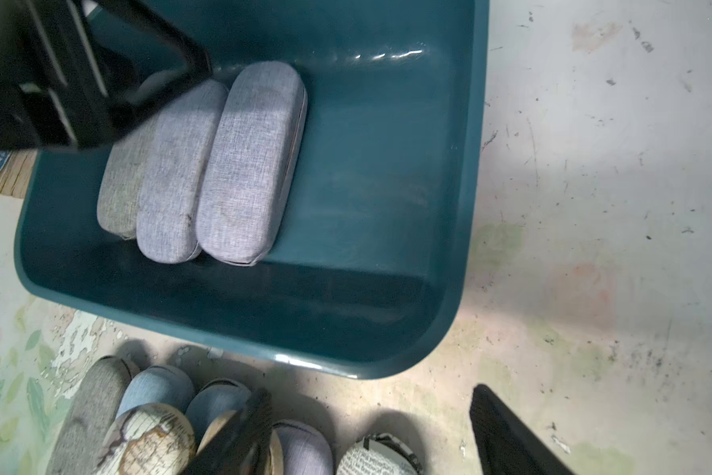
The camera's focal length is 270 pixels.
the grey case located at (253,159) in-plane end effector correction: left by 9 centimeters, then up by 5 centimeters
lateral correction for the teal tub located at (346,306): left
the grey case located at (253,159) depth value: 21 centimeters
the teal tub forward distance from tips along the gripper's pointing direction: 10 centimeters
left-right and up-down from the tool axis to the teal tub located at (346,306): left by 1 centimeter, then down by 5 centimeters
